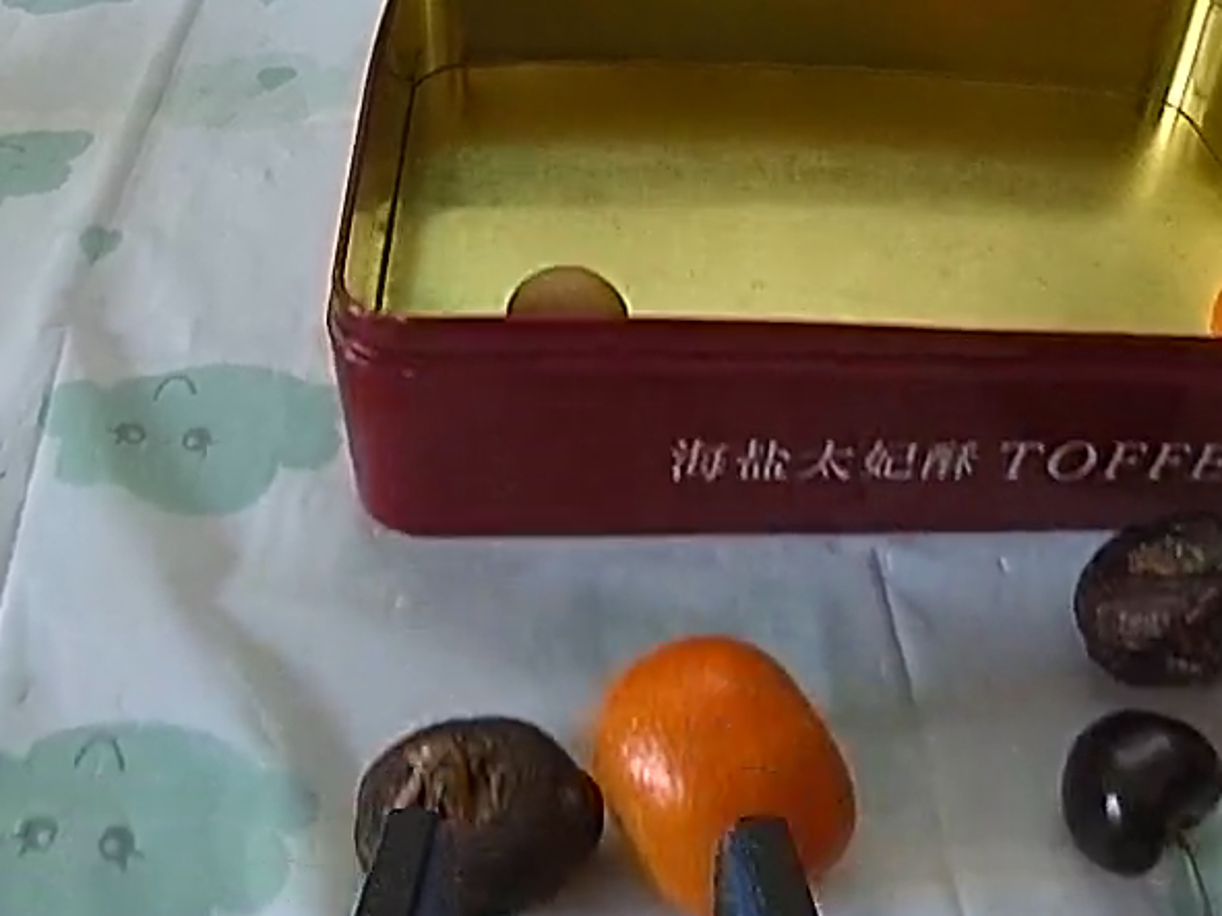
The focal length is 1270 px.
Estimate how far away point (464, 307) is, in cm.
28.2
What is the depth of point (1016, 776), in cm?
20.7
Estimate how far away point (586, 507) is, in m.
0.233
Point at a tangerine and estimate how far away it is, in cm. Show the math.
Position in the image: (714, 739)
Endpoints: (625, 832), (815, 711)
Size in the image = √((815 - 625)² + (832 - 711)²) = 225 px
Actual size ≈ 3.1 cm
Depth = focal length · actual size / size in the image = 1270 · 3.1 / 225 = 17.5 cm
